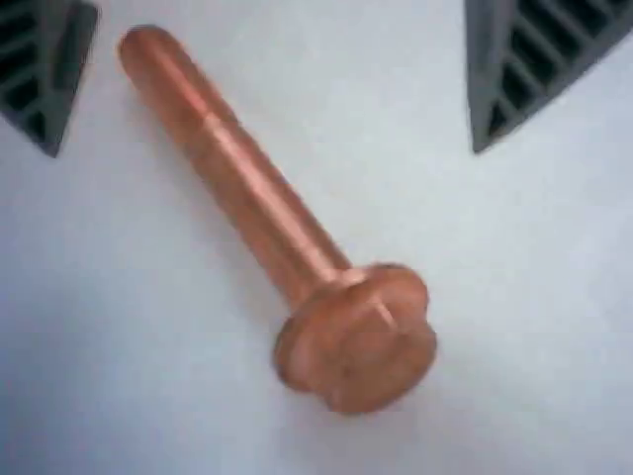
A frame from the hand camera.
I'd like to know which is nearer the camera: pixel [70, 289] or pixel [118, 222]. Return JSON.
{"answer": "pixel [118, 222]"}
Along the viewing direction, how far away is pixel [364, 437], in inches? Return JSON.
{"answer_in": 8.2}
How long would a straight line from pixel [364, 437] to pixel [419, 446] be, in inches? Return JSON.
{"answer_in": 1.0}
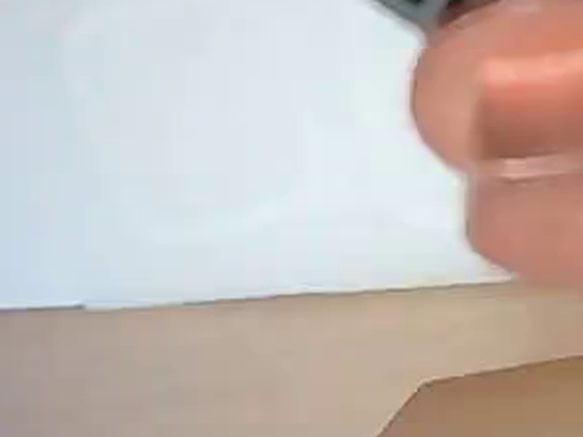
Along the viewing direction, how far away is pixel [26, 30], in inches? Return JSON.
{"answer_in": 10.8}
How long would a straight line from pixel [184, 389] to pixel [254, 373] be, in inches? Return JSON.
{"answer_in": 0.9}
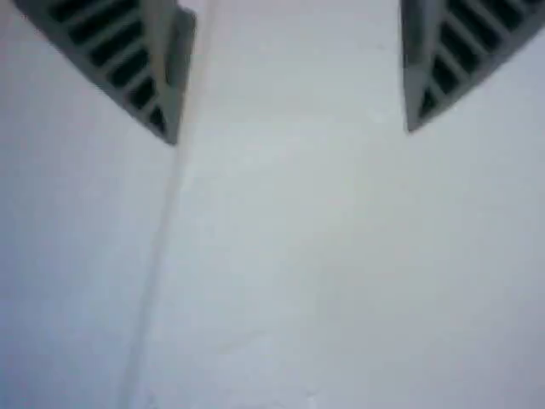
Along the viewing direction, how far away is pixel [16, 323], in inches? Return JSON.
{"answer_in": 7.4}
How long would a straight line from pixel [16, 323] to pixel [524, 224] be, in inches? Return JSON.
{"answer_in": 9.4}
